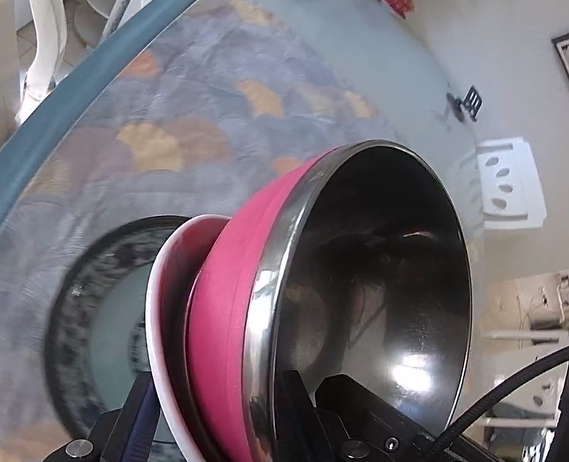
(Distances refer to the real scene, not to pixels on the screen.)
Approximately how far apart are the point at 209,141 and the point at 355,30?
0.501m

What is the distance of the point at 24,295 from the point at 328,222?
179mm

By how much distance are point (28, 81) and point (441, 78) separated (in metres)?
1.042

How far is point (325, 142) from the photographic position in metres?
0.400

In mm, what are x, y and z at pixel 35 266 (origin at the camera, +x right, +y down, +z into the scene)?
(-152, 17, 181)

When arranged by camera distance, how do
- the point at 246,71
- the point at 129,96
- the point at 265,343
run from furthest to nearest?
the point at 246,71 → the point at 129,96 → the point at 265,343

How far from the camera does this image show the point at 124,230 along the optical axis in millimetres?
210

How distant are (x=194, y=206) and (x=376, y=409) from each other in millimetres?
204

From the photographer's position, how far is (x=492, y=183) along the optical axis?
93.4 cm

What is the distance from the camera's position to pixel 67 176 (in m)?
0.208

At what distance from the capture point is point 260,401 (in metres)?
0.073

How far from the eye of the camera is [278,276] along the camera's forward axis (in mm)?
79

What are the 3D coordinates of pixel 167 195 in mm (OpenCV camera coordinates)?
(-86, -28, 255)

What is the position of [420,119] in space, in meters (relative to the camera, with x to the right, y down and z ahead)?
(0.283, -0.233, 0.676)

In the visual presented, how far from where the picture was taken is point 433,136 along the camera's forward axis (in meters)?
0.702

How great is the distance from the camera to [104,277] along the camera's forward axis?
0.197 meters

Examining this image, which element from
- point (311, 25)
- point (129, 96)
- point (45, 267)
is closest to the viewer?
point (45, 267)

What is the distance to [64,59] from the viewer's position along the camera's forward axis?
0.945 m

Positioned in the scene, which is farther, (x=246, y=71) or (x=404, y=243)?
(x=246, y=71)

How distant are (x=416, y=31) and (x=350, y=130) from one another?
767mm

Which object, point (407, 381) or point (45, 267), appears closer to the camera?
point (407, 381)

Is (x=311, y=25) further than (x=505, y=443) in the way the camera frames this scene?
No

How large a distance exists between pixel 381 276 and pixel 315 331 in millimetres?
39
